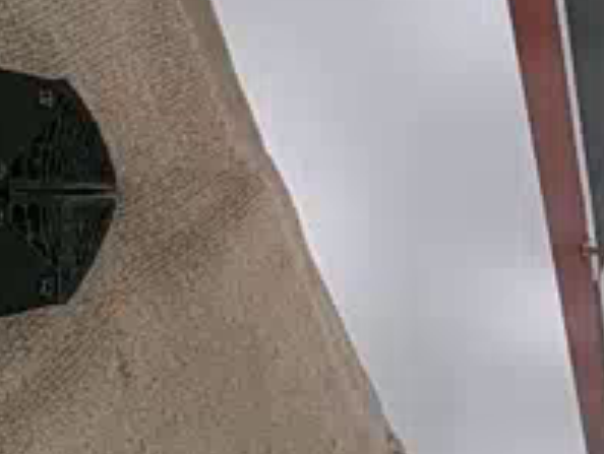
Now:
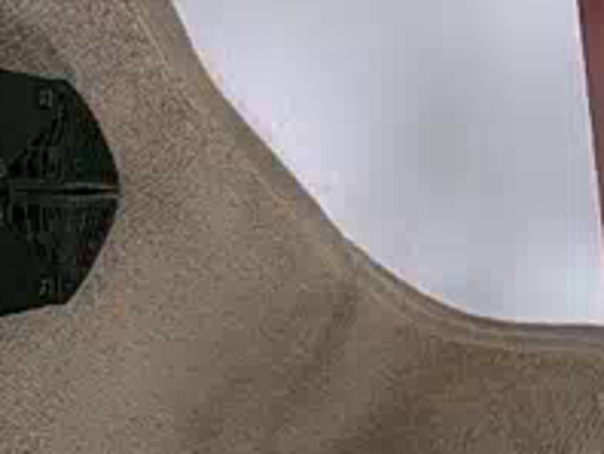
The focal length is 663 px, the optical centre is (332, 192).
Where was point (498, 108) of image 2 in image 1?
[421, 64]
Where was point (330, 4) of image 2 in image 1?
out of view
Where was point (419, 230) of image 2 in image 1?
[338, 189]
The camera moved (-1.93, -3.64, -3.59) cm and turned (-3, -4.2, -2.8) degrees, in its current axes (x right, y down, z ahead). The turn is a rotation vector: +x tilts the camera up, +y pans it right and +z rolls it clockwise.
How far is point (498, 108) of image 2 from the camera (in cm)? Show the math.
In image 1: (421, 64)
Lens distortion: small
Without the rotation = (421, 64) rotated by (3, 4.2, 2.8) degrees = (480, 31)
Parallax in y = 31 - 108 = -77 px
Pixels from centre = 31 - 192 = -161 px
Depth = (focal length * move down - pixels from centre * move ahead) / parallax = (663 * (-3.64) - (-161) * (-3.59)) / (-77) = (-2413.32 - 577.99) / (-77) = -2991.31 / (-77) = 38.8 cm
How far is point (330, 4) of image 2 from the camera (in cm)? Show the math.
In image 1: out of view, so can't triangulate
Depth ~ 27.4 cm
